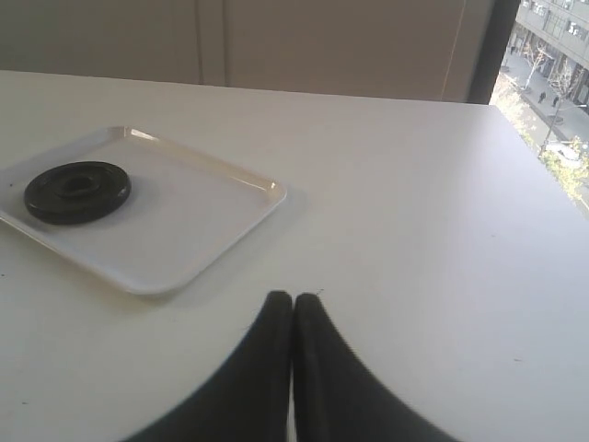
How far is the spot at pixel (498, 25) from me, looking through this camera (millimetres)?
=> 780
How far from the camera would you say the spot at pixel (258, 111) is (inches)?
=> 24
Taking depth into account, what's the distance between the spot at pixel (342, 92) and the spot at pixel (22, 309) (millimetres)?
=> 637
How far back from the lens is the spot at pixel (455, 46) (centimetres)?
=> 78
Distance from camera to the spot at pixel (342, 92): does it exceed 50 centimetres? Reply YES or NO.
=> YES.
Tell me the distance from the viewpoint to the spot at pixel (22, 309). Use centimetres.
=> 31
